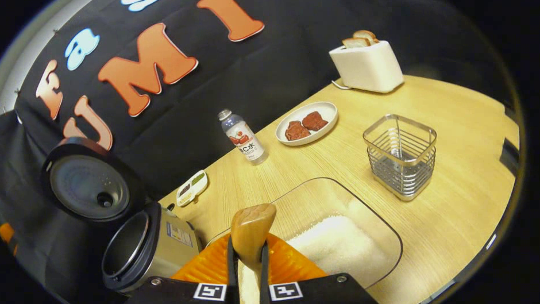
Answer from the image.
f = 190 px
the surface at (x=319, y=173) range from camera	0.390m.
depth order the surface at (x=218, y=120) vs the rice cooker at (x=146, y=247) - farther	The surface at (x=218, y=120).
the wooden spoon at (x=251, y=236)–the rice cooker at (x=146, y=247) distance	0.208m.
the wooden spoon at (x=251, y=236) distance from lens	0.105m.
the surface at (x=246, y=240)–the surface at (x=205, y=264) distance	0.032m.
the surface at (x=384, y=108) distance to camera	0.418m.
less depth (the surface at (x=205, y=264) vs the surface at (x=117, y=122))	The surface at (x=205, y=264).
depth to the surface at (x=246, y=240)	0.104m.
